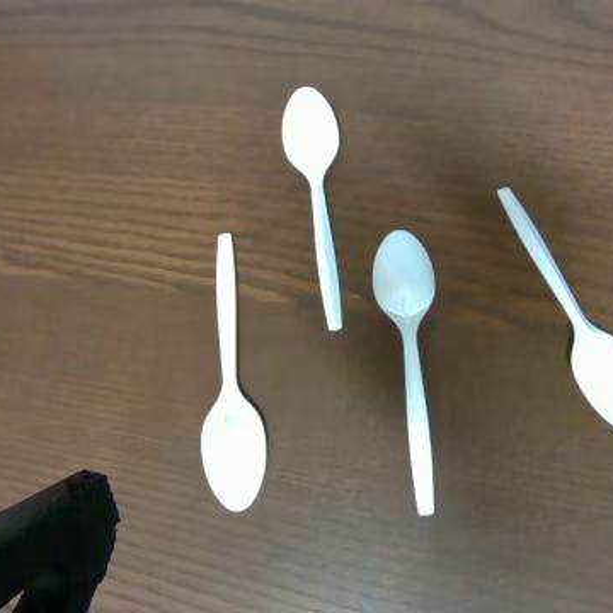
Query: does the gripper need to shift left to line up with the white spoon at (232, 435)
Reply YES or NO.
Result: YES
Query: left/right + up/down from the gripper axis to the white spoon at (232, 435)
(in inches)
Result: 3.0 in to the left and 5.2 in down
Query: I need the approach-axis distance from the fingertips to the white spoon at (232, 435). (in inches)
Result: ~7.1 in
